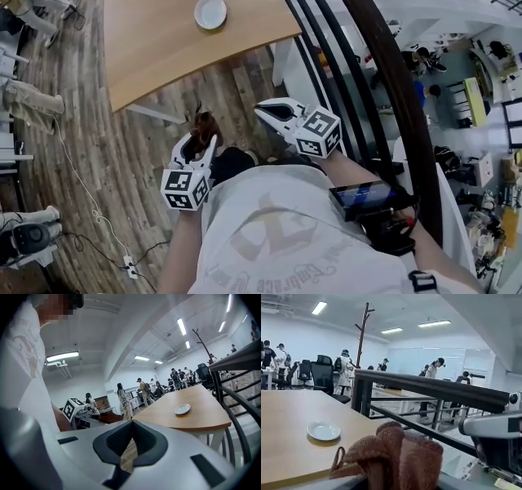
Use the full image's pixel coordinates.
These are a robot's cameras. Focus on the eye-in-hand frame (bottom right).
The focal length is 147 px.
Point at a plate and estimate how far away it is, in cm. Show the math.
Pixel: (325, 432)
Endpoints: (306, 432), (341, 432)
Size in the image = 341 - 306 = 35 px
Actual size ≈ 12.5 cm
Depth = focal length × actual size / size in the image = 147 × 12.5 / 35 = 52.5 cm
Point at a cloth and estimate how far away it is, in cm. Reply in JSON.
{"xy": [395, 488], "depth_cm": 9.2}
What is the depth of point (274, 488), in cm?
25.6
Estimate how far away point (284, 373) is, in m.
3.752
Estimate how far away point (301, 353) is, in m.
4.563
